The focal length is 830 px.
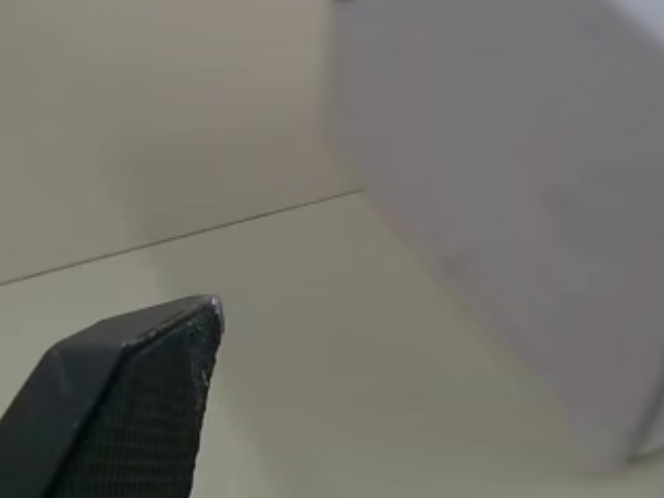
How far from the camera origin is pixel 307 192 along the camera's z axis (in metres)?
0.329

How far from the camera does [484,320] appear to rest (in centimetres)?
27.1

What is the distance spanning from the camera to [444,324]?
11.04 inches

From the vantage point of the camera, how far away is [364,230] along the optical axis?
316mm

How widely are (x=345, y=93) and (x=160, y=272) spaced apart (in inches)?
3.72

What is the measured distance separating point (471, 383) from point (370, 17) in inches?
4.97

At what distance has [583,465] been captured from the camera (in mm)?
235

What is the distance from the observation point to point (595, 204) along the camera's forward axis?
0.662 feet

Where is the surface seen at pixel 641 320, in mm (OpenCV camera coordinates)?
(77, 18, 199)

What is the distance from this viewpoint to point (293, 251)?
30.5 cm

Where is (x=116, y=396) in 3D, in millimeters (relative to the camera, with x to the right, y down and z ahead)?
(-18, 12, 72)

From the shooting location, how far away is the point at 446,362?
26.8 cm

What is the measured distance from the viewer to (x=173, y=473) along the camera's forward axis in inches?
3.30

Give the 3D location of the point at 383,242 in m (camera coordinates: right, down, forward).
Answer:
(0.020, -0.002, 0.312)

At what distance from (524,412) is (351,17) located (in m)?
0.148
